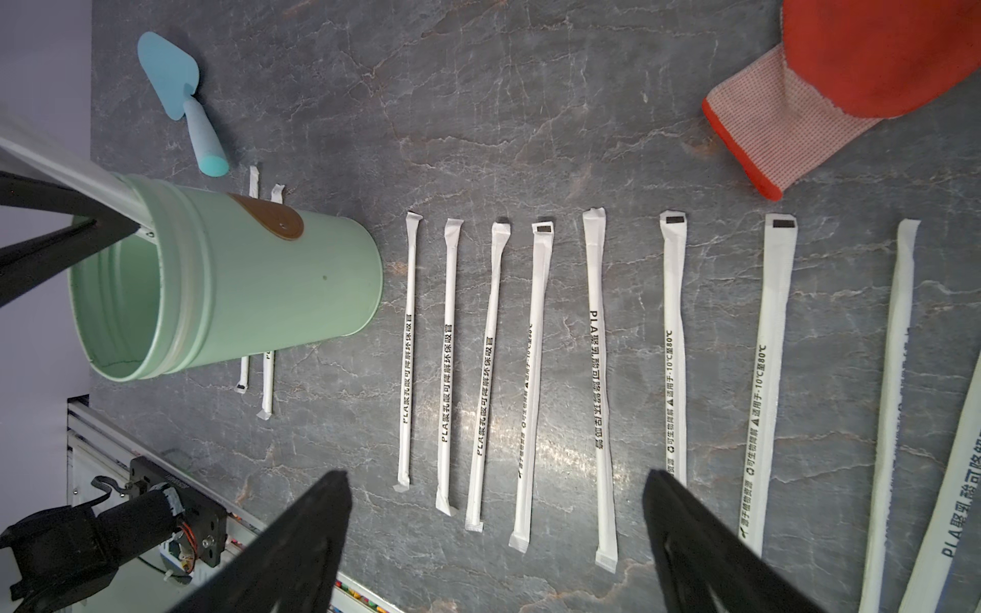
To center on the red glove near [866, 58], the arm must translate right.
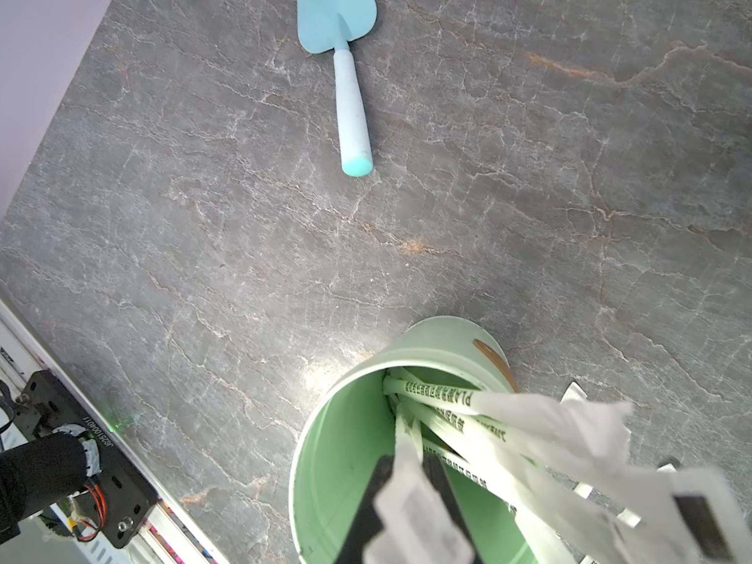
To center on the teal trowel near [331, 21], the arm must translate left.
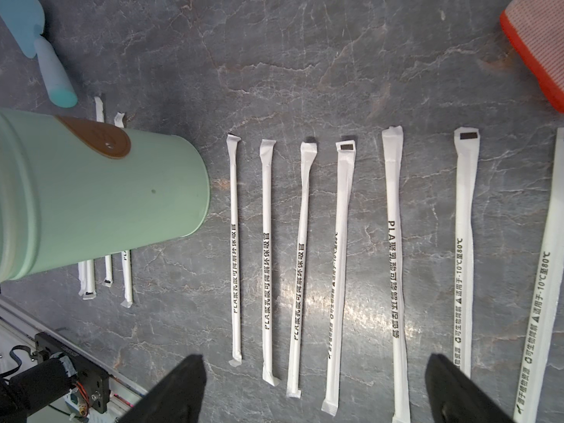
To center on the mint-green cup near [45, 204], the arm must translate left.
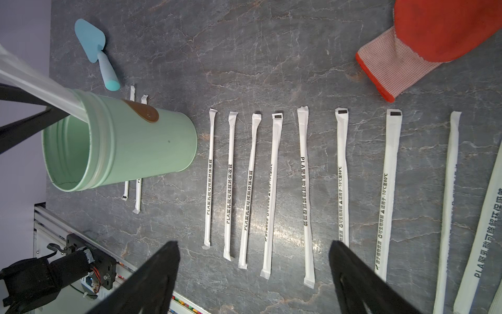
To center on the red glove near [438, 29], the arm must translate right.
